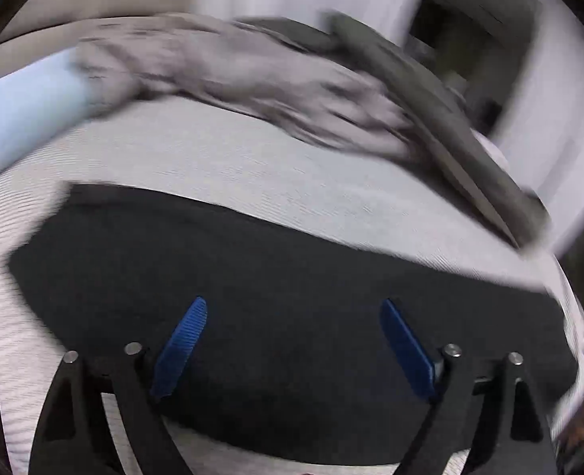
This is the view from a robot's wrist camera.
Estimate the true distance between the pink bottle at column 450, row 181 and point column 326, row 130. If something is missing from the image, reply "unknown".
unknown
